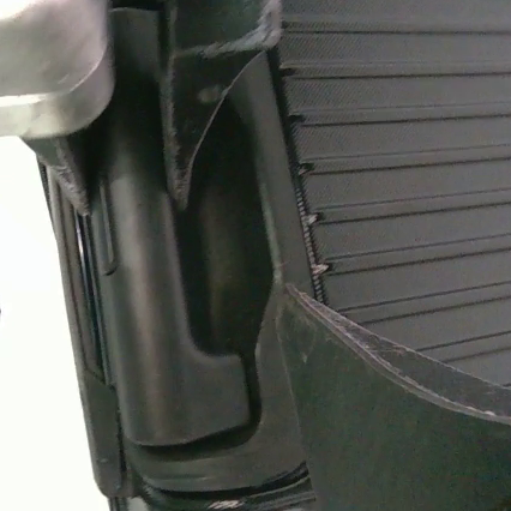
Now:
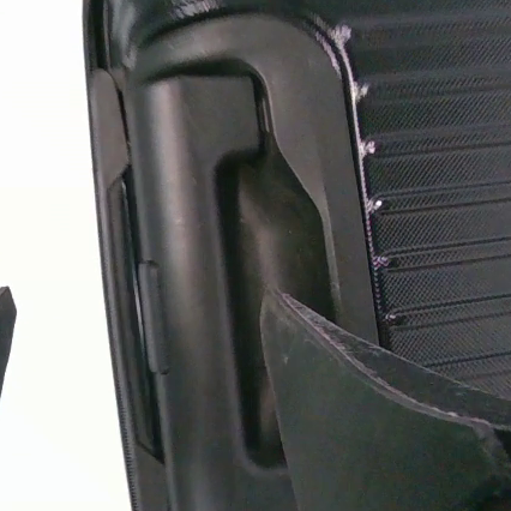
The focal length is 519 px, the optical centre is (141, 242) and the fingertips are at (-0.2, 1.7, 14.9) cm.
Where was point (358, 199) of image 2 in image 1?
[294, 213]
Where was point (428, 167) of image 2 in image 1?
[350, 185]
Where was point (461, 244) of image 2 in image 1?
[386, 246]
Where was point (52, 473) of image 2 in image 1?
out of view
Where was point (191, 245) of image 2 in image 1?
[147, 251]
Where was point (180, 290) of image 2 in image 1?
[137, 291]
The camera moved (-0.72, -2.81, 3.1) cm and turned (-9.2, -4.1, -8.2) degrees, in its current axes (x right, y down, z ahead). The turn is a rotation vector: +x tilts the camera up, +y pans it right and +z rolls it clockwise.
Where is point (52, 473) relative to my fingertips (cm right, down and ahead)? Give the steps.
Same point in image 1: out of view, so can't triangulate
Depth by eye ≈ 35.6 cm
Right of the camera = (x - centre x) · depth / focal length = (52 - 141) · 35.6 / 519 = -6.1 cm
Down from the camera = (y - centre y) · depth / focal length = (473 - 242) · 35.6 / 519 = 15.8 cm
From the fingertips = (right, down, depth) - fingertips = (-6.1, 15.8, 35.6) - (-0.2, 1.7, 14.9) = (-5.9, 14.1, 20.7) cm
Would closing now pinch that exact spot? no
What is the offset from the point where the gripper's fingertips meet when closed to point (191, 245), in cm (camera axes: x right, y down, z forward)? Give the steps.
Same point in image 1: (147, 251)
Lens distortion: small
With the camera's turn undone = (147, 251) rotated by (9.2, 4.1, 8.2) degrees = (189, 171)
Shift in y = 171 - 245 = -74 px
Pixels from centre = 171 - 242 = -71 px
Depth = (focal length · move down - pixels from centre · move ahead) / shift = (519 · (-2.81) - (-71) · 3.1) / (-74) = (-1458.39 - (-220.1)) / (-74) = -1238.29 / (-74) = 16.7 cm
Right of the camera = (x - centre x) · depth / focal length = (191 - 141) · 16.7 / 519 = 1.6 cm
Down from the camera = (y - centre y) · depth / focal length = (245 - 242) · 16.7 / 519 = 0.1 cm
From the fingertips = (right, down, depth) - fingertips = (1.6, 0.1, 16.7) - (-0.2, 1.7, 14.9) = (1.8, -1.6, 1.8) cm
Would closing now pinch that exact spot? no
